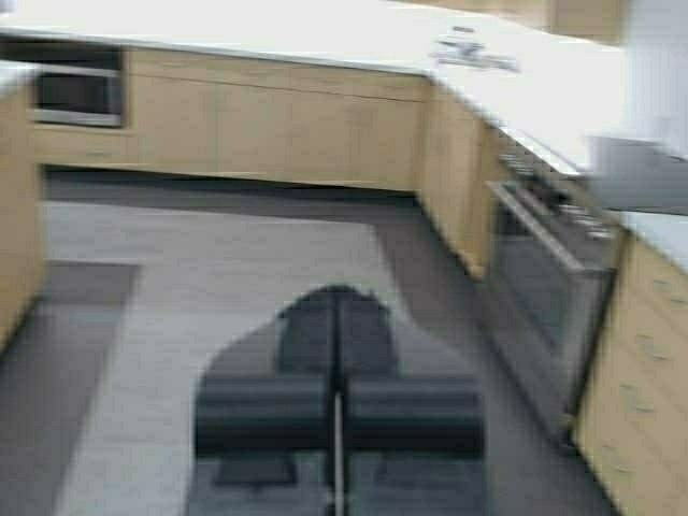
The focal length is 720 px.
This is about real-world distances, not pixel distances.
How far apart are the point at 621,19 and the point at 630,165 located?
74.6 cm

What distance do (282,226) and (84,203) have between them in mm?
908

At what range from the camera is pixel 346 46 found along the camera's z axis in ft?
11.26

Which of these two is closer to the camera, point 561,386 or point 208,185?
point 561,386

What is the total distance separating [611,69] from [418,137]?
0.97 metres

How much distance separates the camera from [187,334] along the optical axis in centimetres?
237.8

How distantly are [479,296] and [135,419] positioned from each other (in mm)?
1294

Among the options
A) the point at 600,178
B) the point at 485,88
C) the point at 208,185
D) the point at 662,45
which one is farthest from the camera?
the point at 208,185

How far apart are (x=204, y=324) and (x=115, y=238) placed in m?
0.78

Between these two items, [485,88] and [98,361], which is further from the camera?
[485,88]

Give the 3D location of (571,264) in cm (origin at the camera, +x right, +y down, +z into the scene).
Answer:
(59.5, -3.7, 190.2)

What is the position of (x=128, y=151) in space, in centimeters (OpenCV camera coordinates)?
(-101.3, -59.3, 330.8)

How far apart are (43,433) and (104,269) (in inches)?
37.54

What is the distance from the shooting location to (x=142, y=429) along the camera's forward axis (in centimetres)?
193.9

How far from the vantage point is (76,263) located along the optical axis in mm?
2737

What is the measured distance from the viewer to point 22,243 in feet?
7.23

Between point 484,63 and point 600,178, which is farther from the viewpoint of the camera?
point 484,63

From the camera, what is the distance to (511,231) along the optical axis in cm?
234.8

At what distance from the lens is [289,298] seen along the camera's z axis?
2.66 m

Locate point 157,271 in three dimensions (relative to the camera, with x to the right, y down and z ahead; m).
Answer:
(-0.732, -0.029, 2.755)

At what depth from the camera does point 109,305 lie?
2489 mm

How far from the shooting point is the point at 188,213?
10.806ft

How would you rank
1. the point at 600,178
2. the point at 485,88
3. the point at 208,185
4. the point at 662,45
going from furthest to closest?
the point at 208,185, the point at 485,88, the point at 662,45, the point at 600,178
